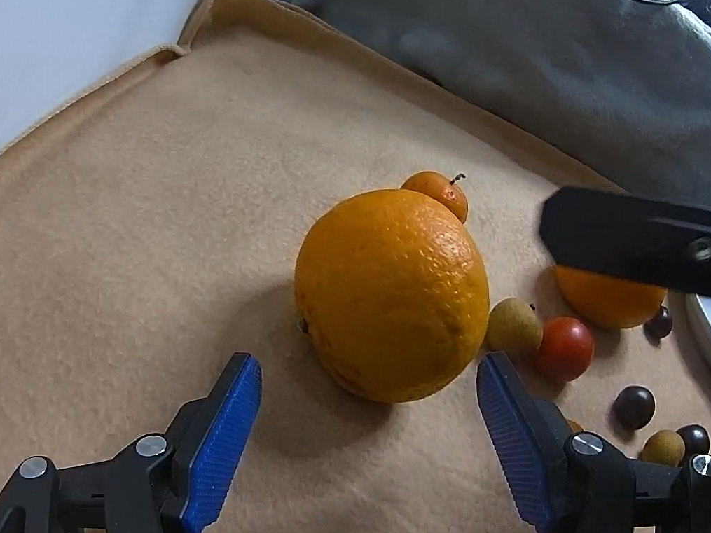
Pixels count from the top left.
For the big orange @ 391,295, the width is 5.8 cm.
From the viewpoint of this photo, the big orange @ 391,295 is 11.7 cm away.
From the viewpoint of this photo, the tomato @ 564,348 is 18.1 cm away.
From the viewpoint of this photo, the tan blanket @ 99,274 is 13.3 cm away.
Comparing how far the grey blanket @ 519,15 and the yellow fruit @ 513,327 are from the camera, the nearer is the yellow fruit.
